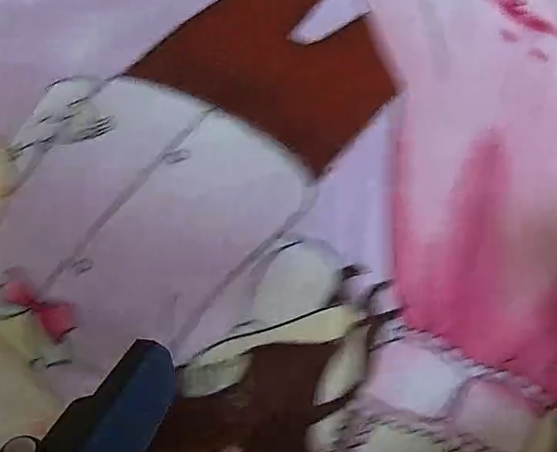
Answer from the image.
Tell me which of the spot at 494,66 and the spot at 310,196 is more distant from the lens.
The spot at 494,66

Please compute the straight-line distance between the spot at 310,196 and the spot at 199,318.
Approx. 1.9 inches

The spot at 494,66 from the spot at 143,178, distance?
Approx. 5.7 inches

